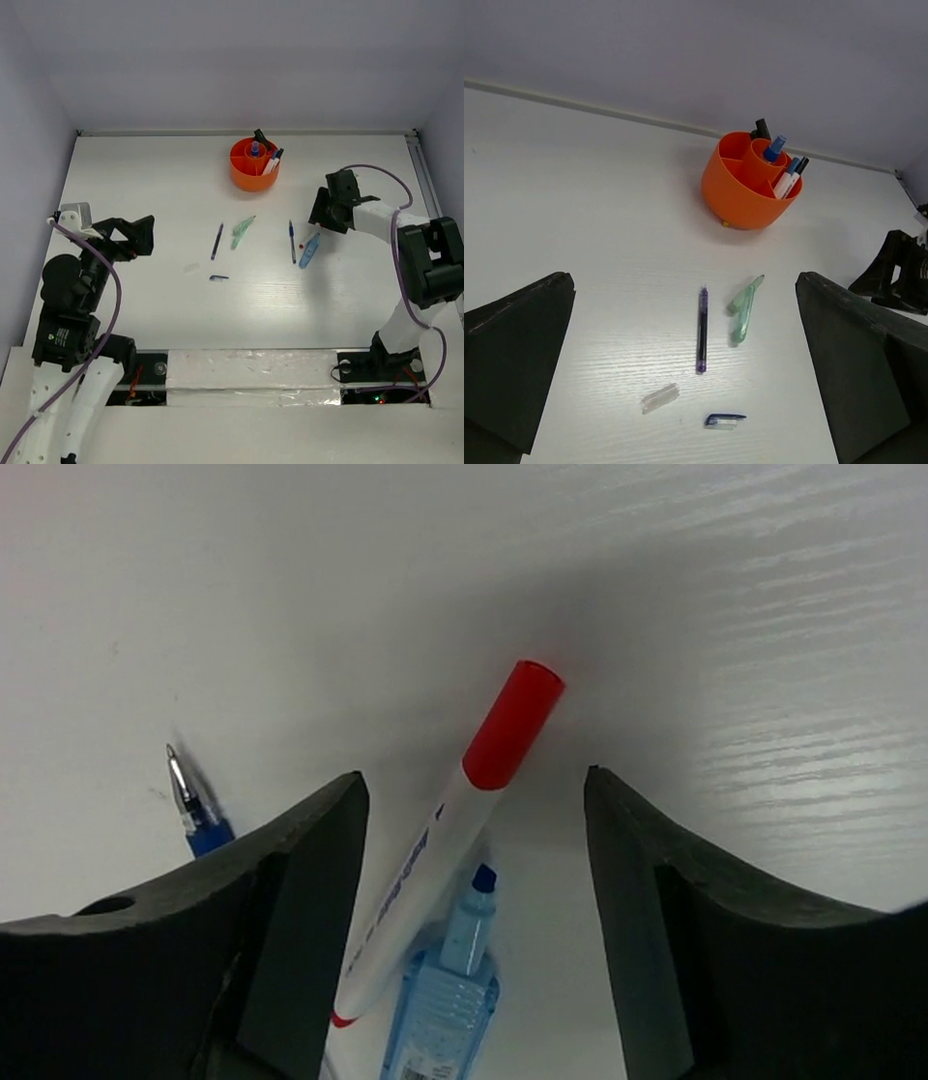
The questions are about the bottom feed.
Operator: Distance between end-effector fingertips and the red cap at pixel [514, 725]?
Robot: Estimated at 1.6 centimeters.
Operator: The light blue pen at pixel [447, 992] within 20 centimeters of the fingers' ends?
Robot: Yes.
